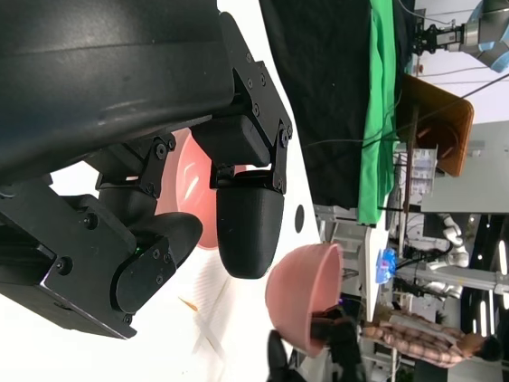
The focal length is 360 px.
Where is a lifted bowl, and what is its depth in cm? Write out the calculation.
Position in the image: (304, 292)
Opposite edges: (294, 346), (310, 245)
Apparent size = √((310 − 294)² + (346 − 245)²) = 102 px
Actual size ≈ 9.9 cm
Distance from the camera = focal length × actual size / apparent size = 360 × 9.9 / 102 = 34.9 cm
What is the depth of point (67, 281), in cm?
7.8
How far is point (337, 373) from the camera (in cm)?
31.1
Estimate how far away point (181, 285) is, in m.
0.375
